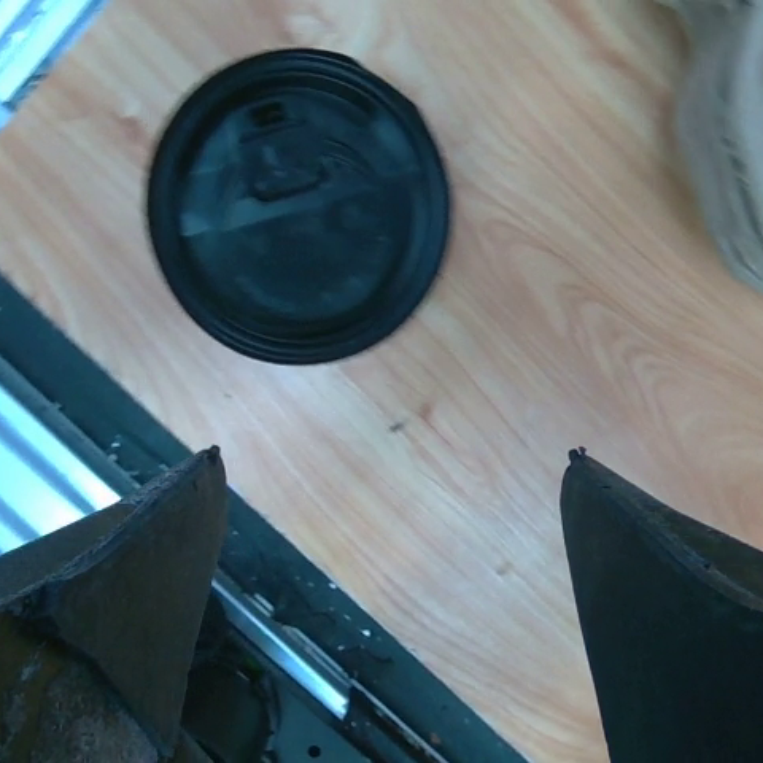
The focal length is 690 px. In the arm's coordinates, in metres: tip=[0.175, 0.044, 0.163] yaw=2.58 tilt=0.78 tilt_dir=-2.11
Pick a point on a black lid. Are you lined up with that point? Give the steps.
Black lid: at (299, 178)
Where the gripper would land if it went straight down: (400, 388)
Gap right in the image ~ -0.032 m
Gap up in the image ~ 0.075 m
Image right, in the arm's axes = (cos(yaw), sin(yaw)) = (cos(2.58), sin(2.58)) = (-0.846, 0.533)
Image up, in the arm's axes = (-sin(yaw), cos(yaw)) = (-0.533, -0.846)
Move = gap right * image right + gap up * image up = -0.032 * (-0.846, 0.533) + 0.075 * (-0.533, -0.846) = (-0.013, -0.081) m
Target = tip + move = (0.175, 0.044) + (-0.013, -0.081) = (0.162, -0.037) m
Distance to move = sqrt((-0.013)**2 + (-0.081)**2) = 0.082 m
Lined up (within 0.02 m)? 0.082 >= 0.02, so no
